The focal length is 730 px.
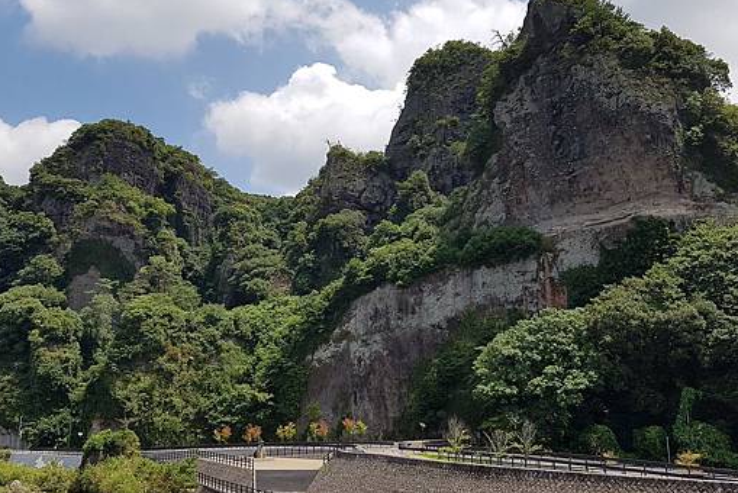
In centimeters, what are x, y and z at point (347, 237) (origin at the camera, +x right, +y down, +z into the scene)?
(-239, -102, 7989)

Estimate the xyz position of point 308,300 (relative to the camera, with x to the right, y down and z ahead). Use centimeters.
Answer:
(-614, 549, 7328)

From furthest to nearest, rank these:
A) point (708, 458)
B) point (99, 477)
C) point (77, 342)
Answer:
point (77, 342), point (99, 477), point (708, 458)

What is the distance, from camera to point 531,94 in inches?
2280

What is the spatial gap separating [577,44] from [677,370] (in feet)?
93.6

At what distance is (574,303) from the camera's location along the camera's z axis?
47.3 m

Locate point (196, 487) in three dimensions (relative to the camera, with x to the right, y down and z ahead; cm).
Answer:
(-919, 1287, 3845)

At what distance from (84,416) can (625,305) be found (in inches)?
1856

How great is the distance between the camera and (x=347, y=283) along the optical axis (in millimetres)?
63086

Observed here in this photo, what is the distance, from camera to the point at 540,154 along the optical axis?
55.5 meters

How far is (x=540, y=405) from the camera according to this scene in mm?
37872

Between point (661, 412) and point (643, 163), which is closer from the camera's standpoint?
point (661, 412)

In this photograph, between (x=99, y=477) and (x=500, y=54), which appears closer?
(x=99, y=477)

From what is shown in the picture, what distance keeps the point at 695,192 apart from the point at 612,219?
18.6 feet

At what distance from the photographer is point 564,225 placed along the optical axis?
5173cm

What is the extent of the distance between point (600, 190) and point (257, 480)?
3090 cm

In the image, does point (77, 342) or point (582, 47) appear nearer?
point (582, 47)

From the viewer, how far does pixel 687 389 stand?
35.3 meters

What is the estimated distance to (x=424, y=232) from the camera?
221 feet

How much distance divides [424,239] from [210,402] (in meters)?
23.9

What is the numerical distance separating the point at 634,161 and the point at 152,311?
43.2 m

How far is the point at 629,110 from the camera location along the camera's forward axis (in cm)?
5135

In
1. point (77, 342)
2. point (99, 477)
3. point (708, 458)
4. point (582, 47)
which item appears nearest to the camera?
point (708, 458)
